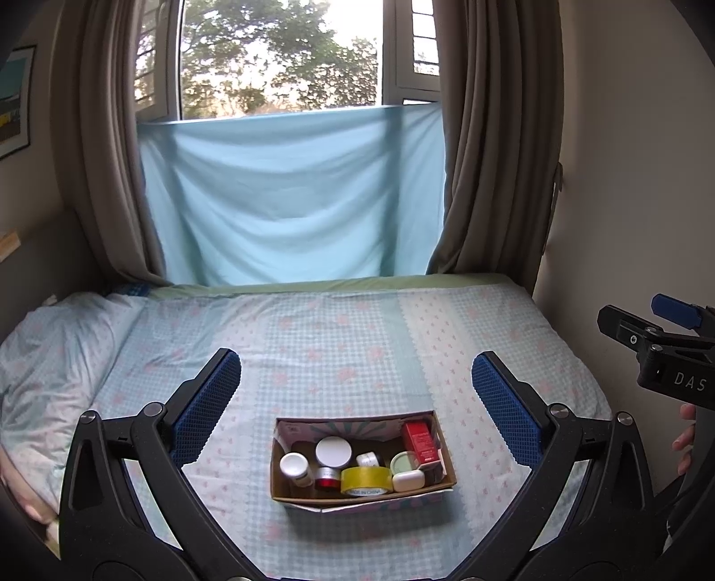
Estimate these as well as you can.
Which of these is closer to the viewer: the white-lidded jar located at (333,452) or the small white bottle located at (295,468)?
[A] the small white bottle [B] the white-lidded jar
A
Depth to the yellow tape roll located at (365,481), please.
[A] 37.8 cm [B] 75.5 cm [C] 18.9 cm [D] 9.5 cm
A
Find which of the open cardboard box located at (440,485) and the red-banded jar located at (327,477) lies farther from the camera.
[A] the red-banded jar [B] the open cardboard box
A
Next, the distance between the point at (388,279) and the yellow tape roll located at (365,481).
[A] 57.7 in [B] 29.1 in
B
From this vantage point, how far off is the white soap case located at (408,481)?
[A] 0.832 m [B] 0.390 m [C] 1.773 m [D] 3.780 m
B
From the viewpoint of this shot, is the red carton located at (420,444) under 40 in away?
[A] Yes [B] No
A
